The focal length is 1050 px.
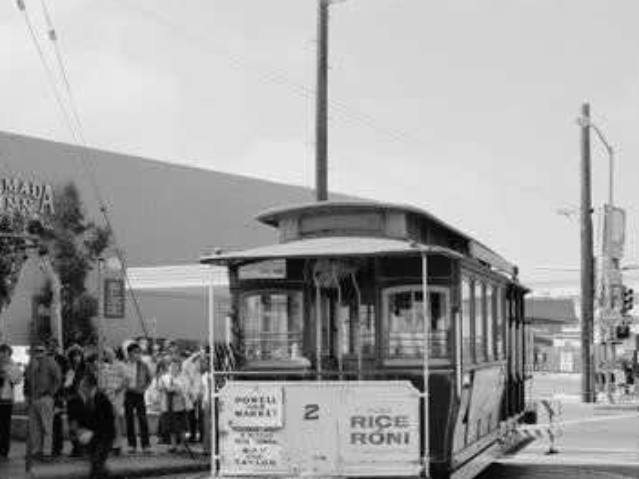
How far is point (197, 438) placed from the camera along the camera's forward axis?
18442mm

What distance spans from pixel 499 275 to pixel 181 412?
6.91 meters

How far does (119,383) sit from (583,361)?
21260mm

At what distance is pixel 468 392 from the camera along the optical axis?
10.9 m

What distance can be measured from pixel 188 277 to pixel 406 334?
4304 centimetres

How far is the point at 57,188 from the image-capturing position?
59209mm

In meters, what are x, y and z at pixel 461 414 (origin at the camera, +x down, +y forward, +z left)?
(1.78, 10.60, -1.44)

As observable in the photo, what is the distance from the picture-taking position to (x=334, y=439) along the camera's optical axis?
9.85 metres

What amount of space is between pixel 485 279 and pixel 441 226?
1.07 metres

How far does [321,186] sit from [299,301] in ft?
26.5

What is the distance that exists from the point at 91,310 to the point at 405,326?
43.8m

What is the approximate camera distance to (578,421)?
1020 inches

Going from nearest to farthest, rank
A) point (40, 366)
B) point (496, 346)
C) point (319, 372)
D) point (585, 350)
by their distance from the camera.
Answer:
point (319, 372), point (496, 346), point (40, 366), point (585, 350)

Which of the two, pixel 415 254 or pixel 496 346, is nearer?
pixel 415 254

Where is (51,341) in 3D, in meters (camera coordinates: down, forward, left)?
(1.64, 17.18, 4.27)

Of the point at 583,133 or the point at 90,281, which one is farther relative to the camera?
the point at 90,281

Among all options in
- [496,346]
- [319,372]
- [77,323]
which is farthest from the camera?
[77,323]

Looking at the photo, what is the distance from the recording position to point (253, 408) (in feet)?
33.2

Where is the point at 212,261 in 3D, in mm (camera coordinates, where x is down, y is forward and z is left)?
(229, 11065, 1110)

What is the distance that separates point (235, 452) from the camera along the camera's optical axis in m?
10.2

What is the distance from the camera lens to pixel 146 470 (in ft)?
49.7

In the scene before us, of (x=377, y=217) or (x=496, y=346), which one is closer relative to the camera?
(x=377, y=217)

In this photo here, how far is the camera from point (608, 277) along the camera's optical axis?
1432 inches
